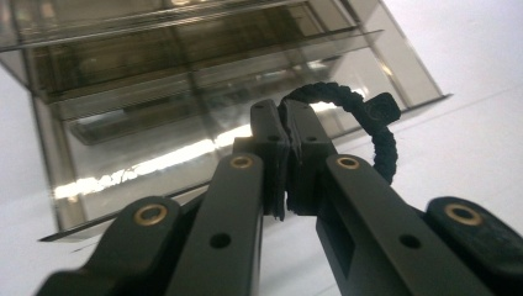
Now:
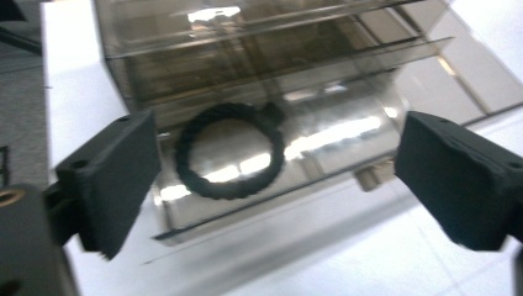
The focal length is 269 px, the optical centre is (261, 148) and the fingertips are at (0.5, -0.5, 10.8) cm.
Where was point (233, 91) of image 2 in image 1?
[154, 83]
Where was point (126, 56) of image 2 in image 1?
[22, 47]
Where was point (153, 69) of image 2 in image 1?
[67, 60]
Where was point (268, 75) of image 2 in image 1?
[196, 66]
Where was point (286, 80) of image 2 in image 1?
[213, 71]
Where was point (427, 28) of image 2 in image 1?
[364, 19]
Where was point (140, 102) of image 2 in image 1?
[49, 94]
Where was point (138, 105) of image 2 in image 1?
[47, 97]
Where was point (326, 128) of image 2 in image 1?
[248, 122]
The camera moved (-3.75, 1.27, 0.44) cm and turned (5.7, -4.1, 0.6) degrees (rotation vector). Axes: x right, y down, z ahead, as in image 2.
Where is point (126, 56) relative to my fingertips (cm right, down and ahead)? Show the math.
Same point in image 1: (22, 47)
Lens distortion: small
With the camera's turn undone = (22, 47) rotated by (-5.7, 4.1, -0.6) degrees = (60, 83)
Shift in x = 60 - 126 = -66 px
Pixels from centre = 60 - 261 = -201 px
Depth = (focal length * move right - pixels from centre * move ahead) / shift = (269 * (-3.75) - (-201) * 0.44) / (-66) = (-1008.75 - (-88.44)) / (-66) = -920.31 / (-66) = 13.9 cm
Right of the camera = (x - centre x) * depth / focal length = (126 - 261) * 13.9 / 269 = -7.0 cm
Down from the camera = (y - centre y) * depth / focal length = (56 - 148) * 13.9 / 269 = -4.8 cm
From the fingertips = (right, down, depth) - fingertips = (-7.0, -4.8, 13.9) - (0.5, -0.5, 10.8) = (-7.5, -4.3, 3.1) cm
Would the fingertips close on that exact spot? no
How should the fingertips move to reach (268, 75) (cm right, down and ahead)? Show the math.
Same point in image 1: (196, 66)
Lens distortion: small
With the camera's turn undone = (196, 66) rotated by (-5.7, 4.1, -0.6) degrees = (217, 96)
Shift in x = 217 - 268 = -51 px
Pixels from centre = 217 - 261 = -44 px
Depth = (focal length * move right - pixels from centre * move ahead) / shift = (269 * (-3.75) - (-44) * 0.44) / (-51) = (-1008.75 - (-19.36)) / (-51) = -989.39 / (-51) = 19.4 cm
Right of the camera = (x - centre x) * depth / focal length = (268 - 261) * 19.4 / 269 = 0.5 cm
Down from the camera = (y - centre y) * depth / focal length = (75 - 148) * 19.4 / 269 = -5.3 cm
From the fingertips = (right, down, depth) - fingertips = (0.5, -5.3, 19.4) - (0.5, -0.5, 10.8) = (0.0, -4.8, 8.6) cm
Would the fingertips close on that exact spot? no
